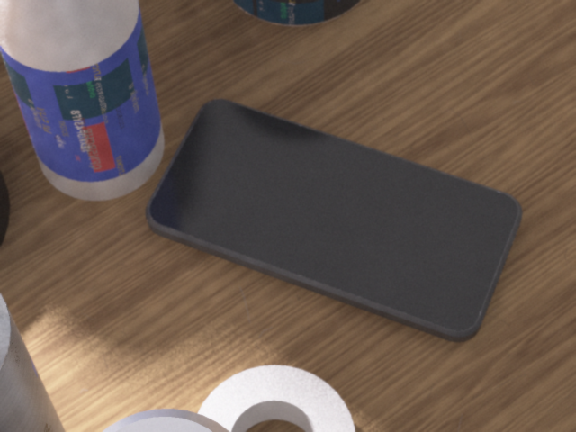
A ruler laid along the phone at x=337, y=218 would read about 14 cm.
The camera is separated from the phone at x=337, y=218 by 54 cm.
